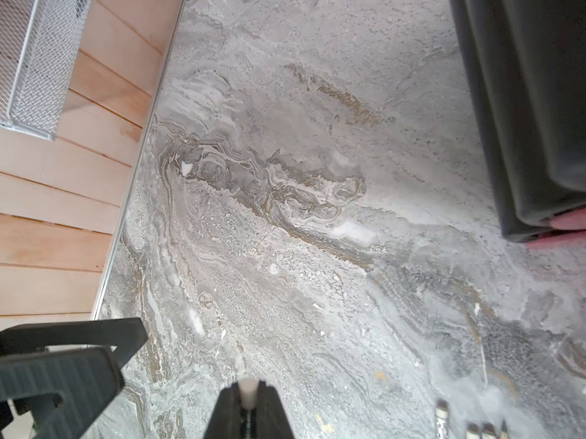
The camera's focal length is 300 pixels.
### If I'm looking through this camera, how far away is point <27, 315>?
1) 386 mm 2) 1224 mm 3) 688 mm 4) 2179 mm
1

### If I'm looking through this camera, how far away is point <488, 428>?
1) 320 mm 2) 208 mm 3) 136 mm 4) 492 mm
2

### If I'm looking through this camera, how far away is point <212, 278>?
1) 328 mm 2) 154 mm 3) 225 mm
1

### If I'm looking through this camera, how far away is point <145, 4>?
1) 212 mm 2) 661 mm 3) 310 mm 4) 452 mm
4

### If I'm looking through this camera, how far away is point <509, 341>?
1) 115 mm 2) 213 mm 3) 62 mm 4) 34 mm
2

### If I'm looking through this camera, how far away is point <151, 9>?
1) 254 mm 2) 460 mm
2

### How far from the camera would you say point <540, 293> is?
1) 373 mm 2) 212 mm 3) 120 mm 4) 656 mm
2

